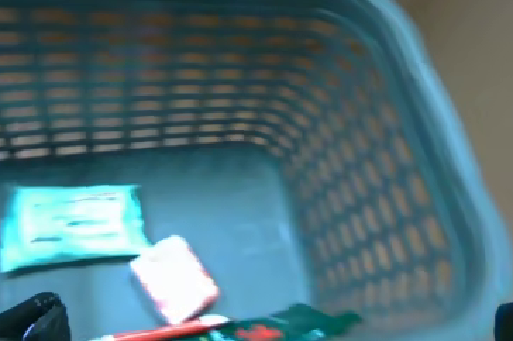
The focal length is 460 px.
### Jaw opening for the small red-and-white packet at [174, 279]? A rough figure will do.
About 58 mm.

### I'd like to know the width of the green packet at [71, 226]. A rough figure will do.
Maybe 73 mm.

### Estimate the camera's range to the small red-and-white packet at [174, 279]. A rough figure will do.
That's 444 mm.

